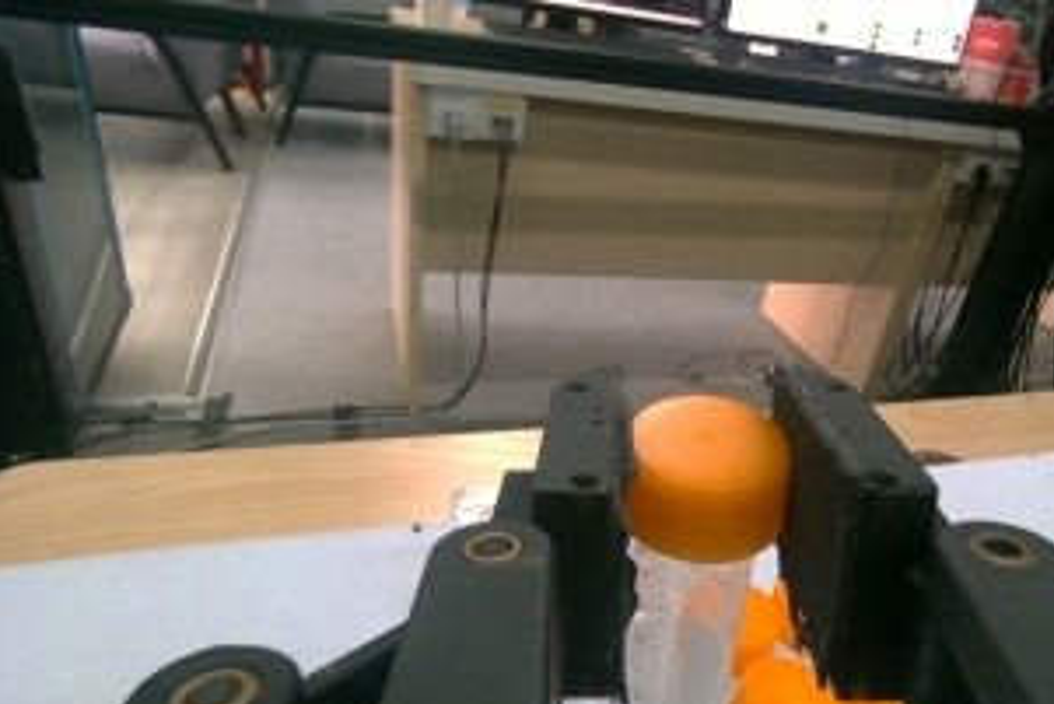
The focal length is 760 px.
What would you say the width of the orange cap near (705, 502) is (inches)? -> 0.8 in.
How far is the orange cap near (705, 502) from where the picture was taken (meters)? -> 0.096 m.
